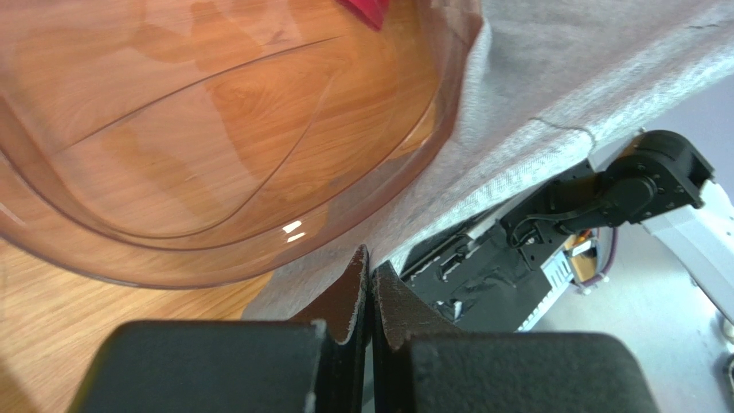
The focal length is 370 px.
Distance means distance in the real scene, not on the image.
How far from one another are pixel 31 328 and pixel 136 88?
0.538ft

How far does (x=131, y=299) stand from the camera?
0.777ft

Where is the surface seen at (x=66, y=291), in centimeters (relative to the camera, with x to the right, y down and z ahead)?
(-18.5, 4.9, 22.2)

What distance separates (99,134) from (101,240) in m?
0.070

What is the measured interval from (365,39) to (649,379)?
56.3 cm

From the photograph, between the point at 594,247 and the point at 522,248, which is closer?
the point at 522,248

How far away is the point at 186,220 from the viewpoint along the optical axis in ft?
0.857

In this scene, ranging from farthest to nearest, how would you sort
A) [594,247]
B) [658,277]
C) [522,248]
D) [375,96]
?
1. [658,277]
2. [594,247]
3. [522,248]
4. [375,96]

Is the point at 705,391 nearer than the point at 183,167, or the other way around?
the point at 183,167

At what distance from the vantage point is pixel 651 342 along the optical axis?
0.516 metres

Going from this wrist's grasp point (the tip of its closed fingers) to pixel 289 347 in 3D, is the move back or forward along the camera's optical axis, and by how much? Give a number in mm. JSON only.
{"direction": "back", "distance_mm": 116}

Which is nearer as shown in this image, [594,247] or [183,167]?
[183,167]

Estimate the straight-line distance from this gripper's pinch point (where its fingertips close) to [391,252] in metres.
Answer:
0.022

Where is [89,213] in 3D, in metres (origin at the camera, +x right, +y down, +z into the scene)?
(-0.180, 0.002, 0.235)

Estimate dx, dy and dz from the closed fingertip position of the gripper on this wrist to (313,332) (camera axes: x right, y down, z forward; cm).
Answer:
(-0.5, -0.7, -11.4)

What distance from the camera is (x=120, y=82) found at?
0.257 meters

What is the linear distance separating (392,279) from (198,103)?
24.1 centimetres

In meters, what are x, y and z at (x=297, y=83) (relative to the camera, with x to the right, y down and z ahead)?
(-0.065, -0.111, 0.324)

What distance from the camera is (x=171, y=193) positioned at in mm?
259

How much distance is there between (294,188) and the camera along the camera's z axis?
1.002 feet

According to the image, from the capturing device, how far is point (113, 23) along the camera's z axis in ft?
0.856

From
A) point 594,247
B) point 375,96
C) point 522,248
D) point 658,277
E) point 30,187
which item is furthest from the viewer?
point 658,277

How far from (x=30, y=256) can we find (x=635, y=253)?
2.208 ft

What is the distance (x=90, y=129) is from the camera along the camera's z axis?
243mm

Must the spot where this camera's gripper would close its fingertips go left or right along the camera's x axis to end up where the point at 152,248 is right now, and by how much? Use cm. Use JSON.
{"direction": "left", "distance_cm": 14.7}

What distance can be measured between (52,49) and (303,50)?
7.00 inches

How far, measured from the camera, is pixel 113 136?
0.249 metres
